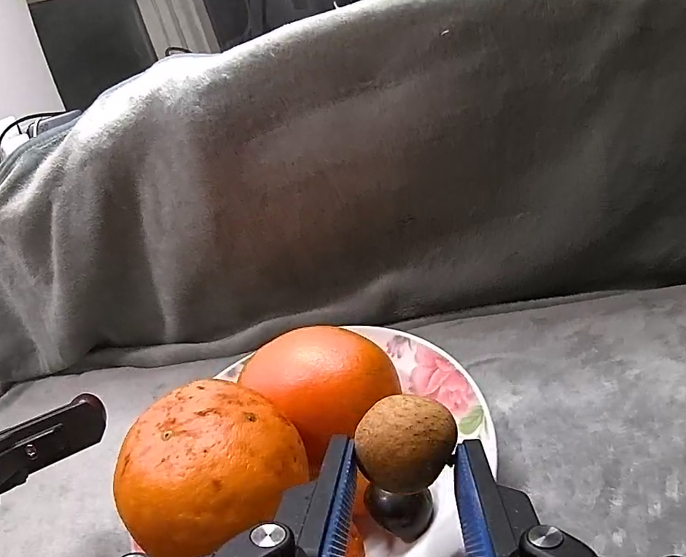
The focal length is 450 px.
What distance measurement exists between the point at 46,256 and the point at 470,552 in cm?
38.2

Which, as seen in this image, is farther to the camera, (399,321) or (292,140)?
(399,321)

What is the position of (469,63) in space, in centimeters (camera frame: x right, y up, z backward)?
(5.9, 11.0, -20.1)

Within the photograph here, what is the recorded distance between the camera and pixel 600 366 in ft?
0.648

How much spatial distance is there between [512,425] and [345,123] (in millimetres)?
176

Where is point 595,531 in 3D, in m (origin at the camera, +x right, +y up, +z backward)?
(0.096, -0.096, -0.132)

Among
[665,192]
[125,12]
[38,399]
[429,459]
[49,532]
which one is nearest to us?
[429,459]

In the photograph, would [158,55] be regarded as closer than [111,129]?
No

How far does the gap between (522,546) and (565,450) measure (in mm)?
123

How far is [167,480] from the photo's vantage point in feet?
0.391

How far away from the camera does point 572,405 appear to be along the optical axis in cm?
18.6

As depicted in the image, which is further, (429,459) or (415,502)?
(415,502)

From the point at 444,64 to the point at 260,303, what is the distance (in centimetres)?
19.8

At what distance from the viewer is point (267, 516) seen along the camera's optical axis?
123 mm

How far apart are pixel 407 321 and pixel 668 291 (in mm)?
172

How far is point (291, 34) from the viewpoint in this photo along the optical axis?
0.218 meters

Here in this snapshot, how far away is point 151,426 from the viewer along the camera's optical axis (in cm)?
13.8

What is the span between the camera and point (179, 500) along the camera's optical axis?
0.379 ft

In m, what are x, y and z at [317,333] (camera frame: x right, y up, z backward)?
(-0.011, -0.024, -0.195)

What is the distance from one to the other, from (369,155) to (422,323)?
11.4 centimetres

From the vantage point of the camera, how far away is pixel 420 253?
0.271 m

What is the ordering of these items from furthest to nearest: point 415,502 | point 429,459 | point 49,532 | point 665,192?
point 49,532 > point 665,192 > point 415,502 > point 429,459

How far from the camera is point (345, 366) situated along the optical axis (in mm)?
180
